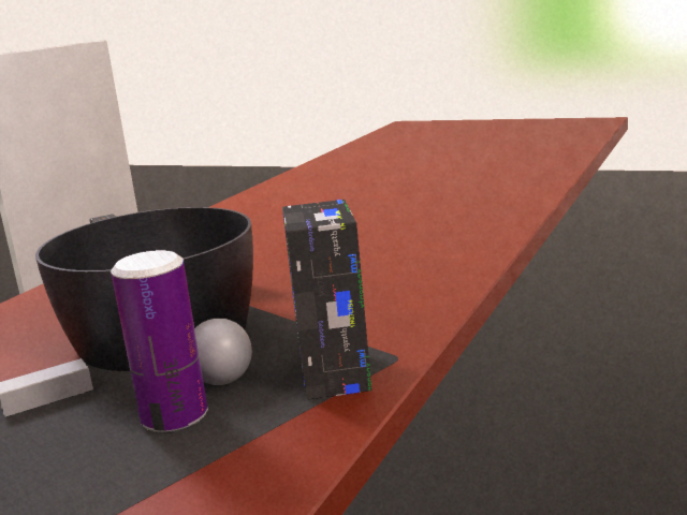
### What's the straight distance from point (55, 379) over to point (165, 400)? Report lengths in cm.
13.5

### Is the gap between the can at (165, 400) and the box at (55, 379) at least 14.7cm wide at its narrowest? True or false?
false

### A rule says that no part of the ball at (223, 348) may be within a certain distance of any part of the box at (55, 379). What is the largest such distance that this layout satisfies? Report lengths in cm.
8.7

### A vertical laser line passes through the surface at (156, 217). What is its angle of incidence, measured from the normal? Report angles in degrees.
88

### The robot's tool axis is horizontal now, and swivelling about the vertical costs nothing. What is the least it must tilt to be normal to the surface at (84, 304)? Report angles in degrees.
7

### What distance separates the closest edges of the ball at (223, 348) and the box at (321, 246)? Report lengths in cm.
4.1

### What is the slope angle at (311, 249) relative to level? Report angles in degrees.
90

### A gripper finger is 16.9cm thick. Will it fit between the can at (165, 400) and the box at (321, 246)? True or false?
false

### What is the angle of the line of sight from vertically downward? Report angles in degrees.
72

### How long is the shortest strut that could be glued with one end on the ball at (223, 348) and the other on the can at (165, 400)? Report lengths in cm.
1.1

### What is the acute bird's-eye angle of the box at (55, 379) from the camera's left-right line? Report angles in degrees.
30

